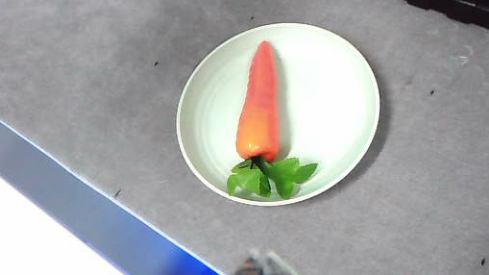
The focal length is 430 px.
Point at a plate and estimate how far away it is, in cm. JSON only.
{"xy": [328, 88], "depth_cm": 43.5}
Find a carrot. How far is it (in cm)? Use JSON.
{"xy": [257, 127], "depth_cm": 39.4}
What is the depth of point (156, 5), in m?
0.525
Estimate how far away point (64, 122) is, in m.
0.487
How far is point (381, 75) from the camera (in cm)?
43.5
